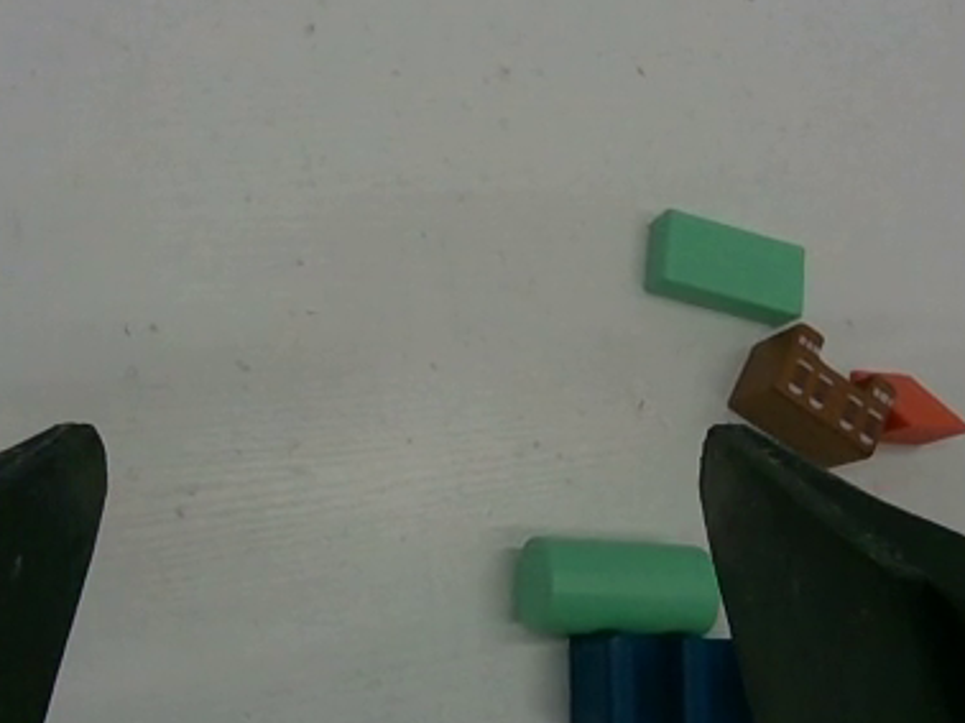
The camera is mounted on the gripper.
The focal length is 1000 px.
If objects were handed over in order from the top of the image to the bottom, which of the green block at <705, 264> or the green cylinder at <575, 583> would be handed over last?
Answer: The green cylinder.
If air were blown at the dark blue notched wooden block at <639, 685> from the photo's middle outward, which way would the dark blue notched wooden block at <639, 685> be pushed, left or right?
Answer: Right.
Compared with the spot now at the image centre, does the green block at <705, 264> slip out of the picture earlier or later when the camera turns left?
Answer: Earlier.
